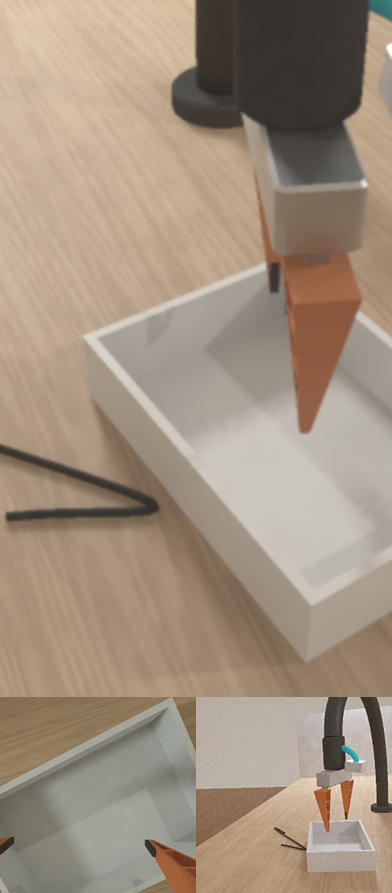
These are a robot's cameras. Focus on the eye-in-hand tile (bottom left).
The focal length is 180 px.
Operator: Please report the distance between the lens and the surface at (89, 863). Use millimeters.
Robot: 217 millimeters
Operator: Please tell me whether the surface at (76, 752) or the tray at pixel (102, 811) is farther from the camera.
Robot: the tray at pixel (102, 811)
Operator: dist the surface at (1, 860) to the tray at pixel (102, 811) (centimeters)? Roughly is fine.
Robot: 12 centimeters
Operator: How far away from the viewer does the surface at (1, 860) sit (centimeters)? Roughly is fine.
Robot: 18 centimeters
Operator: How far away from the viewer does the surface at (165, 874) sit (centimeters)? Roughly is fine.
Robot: 11 centimeters
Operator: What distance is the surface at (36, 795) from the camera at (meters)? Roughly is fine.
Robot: 0.21 meters
